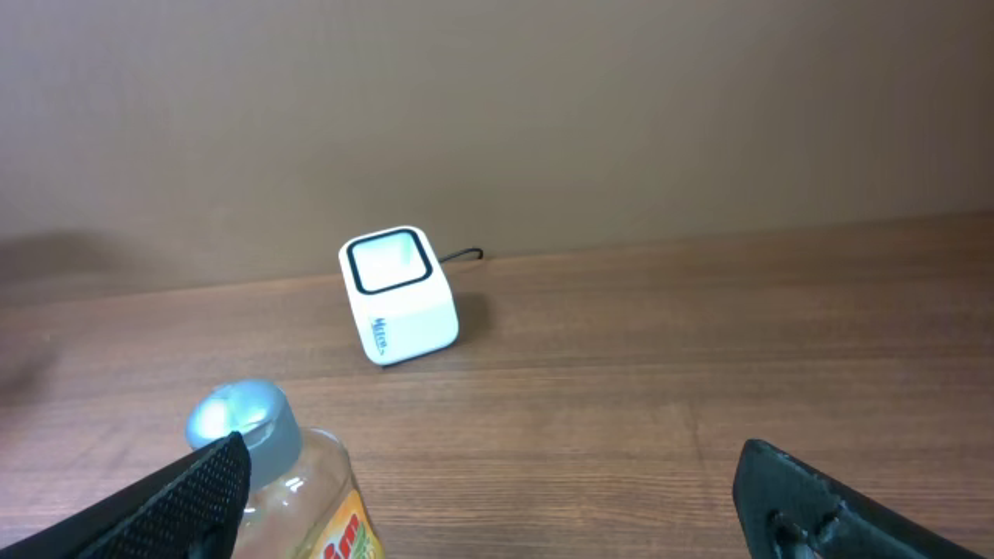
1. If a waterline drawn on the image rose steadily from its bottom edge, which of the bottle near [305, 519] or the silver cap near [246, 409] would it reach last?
the silver cap
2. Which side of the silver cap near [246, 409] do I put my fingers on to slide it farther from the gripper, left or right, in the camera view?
right
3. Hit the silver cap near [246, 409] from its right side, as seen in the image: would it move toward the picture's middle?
no
